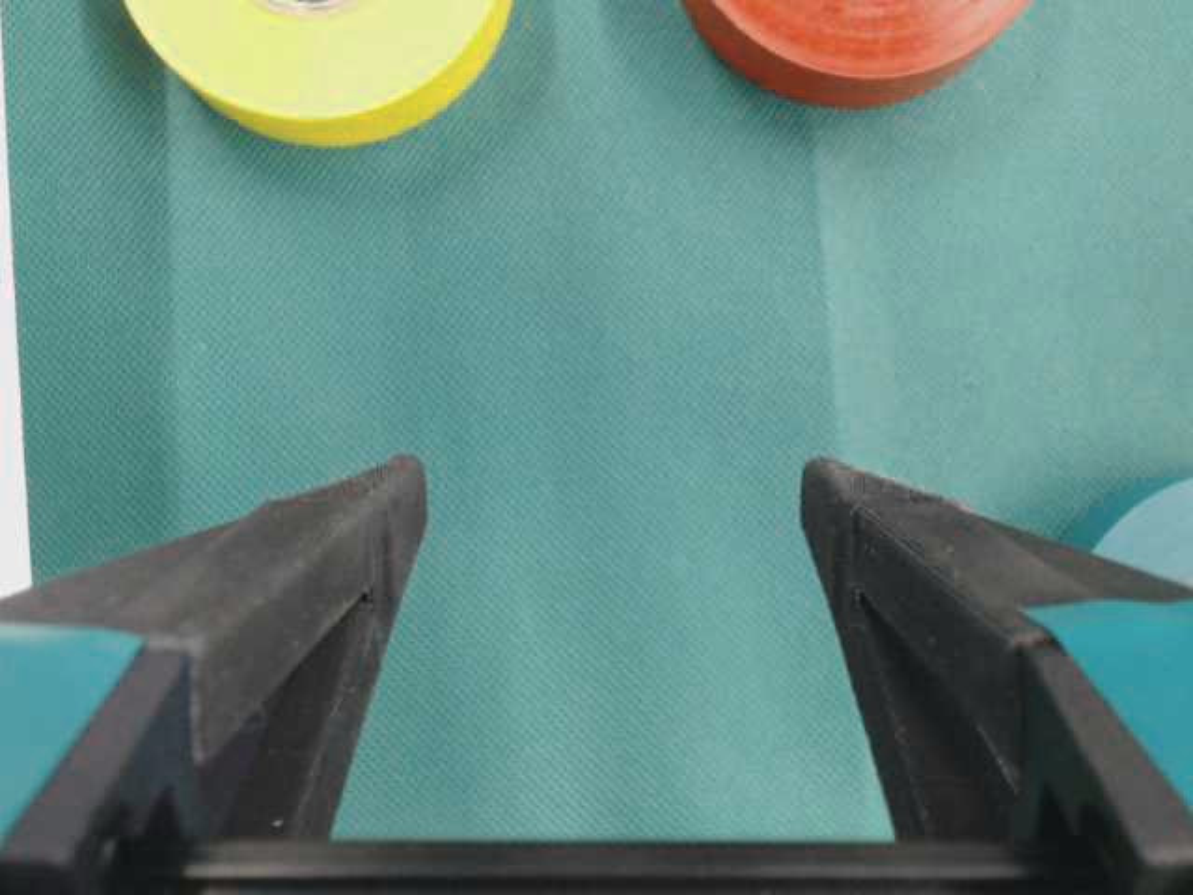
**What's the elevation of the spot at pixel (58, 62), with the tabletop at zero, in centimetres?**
Roughly 0.0 cm

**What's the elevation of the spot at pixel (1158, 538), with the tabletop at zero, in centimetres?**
Roughly 1.8 cm

